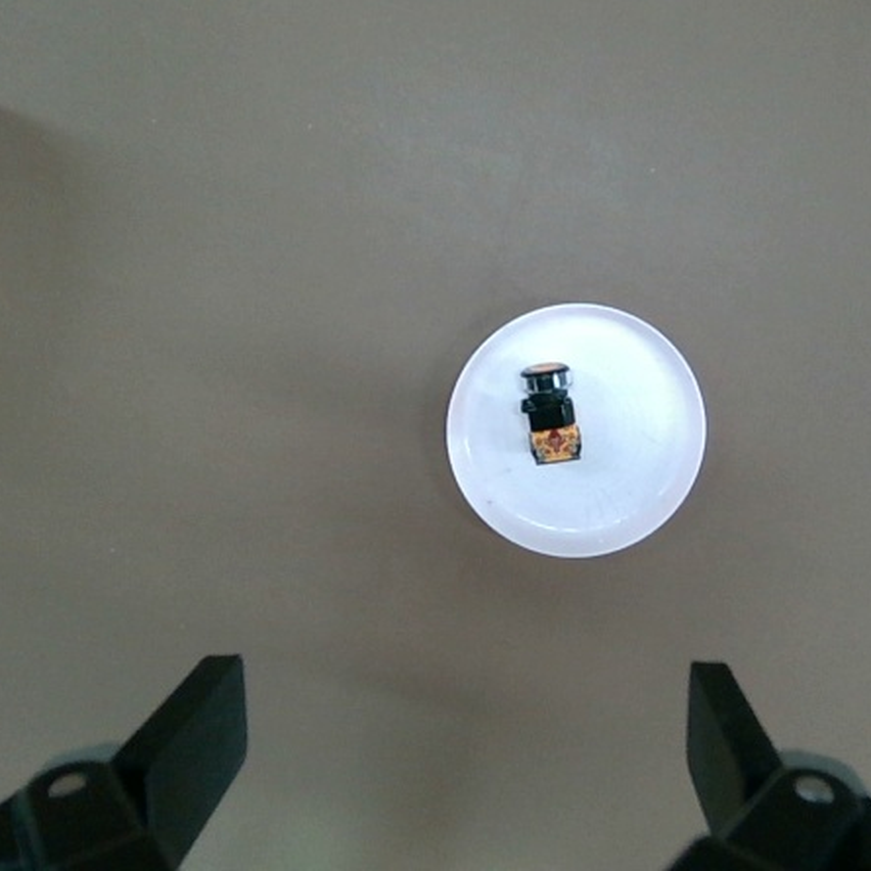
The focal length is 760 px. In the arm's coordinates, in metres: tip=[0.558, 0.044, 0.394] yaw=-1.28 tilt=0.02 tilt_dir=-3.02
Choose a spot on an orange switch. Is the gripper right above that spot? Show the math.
Orange switch: pixel (550, 410)
Spot straight below the gripper: (505, 412)
Gap right in the image ≈ 0.032 m
Gap up in the image ≈ 0.005 m
Image right, in the arm's axes = (cos(yaw), sin(yaw)) = (cos(-1.28), sin(-1.28)) = (0.287, -0.958)
Image up, in the arm's axes = (-sin(yaw), cos(yaw)) = (0.958, 0.287)
Move = gap right × image right + gap up × image up = 0.032 × (0.287, -0.958) + 0.005 × (0.958, 0.287) = (0.014, -0.029) m
Goal = tip + move = (0.558, 0.044) + (0.014, -0.029) = (0.572, 0.015) m
Distance to move = √(0.014² + (-0.029)²) = 0.032 m
Lined up (within 0.02 m)? 0.032 ≥ 0.02, so no
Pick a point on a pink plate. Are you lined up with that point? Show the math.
Pink plate: pixel (646, 500)
Spot straight below the gripper: (505, 412)
Gap right in the image ≈ 0.104 m
Gap up in the image ≈ -0.067 m
Image right, in the arm's axes = (cos(yaw), sin(yaw)) = (cos(-1.28), sin(-1.28)) = (0.287, -0.958)
Image up, in the arm's axes = (-sin(yaw), cos(yaw)) = (0.958, 0.287)
Move = gap right × image right + gap up × image up = 0.104 × (0.287, -0.958) + (-0.067) × (0.958, 0.287) = (-0.034, -0.119) m
Goal = tip + move = (0.558, 0.044) + (-0.034, -0.119) = (0.524, -0.075) m
Distance to move = √((-0.034)² + (-0.119)²) = 0.124 m
Lined up (within 0.02 m)? 0.124 ≥ 0.02, so no
